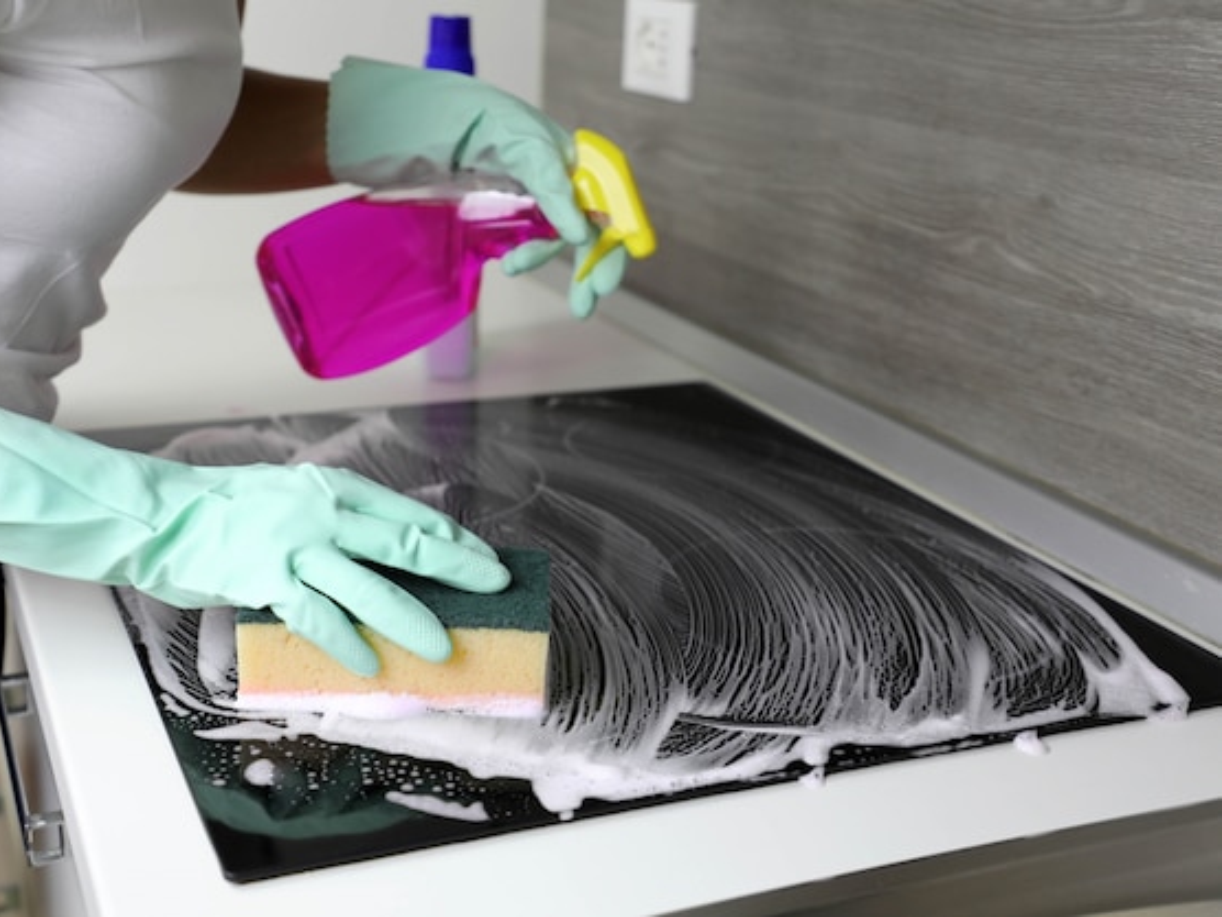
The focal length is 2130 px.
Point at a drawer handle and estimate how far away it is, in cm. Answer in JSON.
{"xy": [20, 797], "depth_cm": 104.8}
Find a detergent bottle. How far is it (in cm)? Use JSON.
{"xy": [425, 258], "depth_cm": 131.5}
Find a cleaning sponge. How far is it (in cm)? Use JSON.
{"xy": [405, 678], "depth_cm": 93.1}
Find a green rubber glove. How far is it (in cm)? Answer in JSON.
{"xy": [198, 531], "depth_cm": 96.0}
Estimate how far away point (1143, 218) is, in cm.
109.6
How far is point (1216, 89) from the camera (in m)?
1.045
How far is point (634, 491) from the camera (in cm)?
120.5
